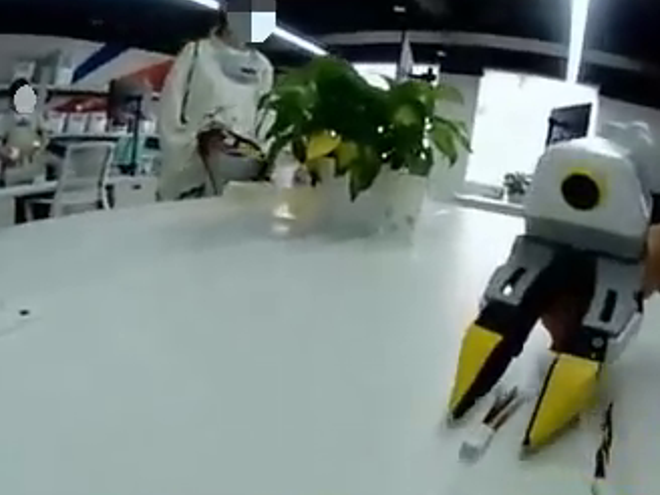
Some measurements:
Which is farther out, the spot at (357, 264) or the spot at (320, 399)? The spot at (357, 264)
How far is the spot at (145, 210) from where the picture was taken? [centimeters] 94.8cm
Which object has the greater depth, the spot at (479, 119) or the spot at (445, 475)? The spot at (479, 119)
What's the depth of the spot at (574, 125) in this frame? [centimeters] 260.2cm
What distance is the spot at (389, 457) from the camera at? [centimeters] 16.0cm
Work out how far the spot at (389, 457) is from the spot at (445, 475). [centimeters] 2.5cm
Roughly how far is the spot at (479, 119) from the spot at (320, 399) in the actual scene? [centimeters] 554.1cm
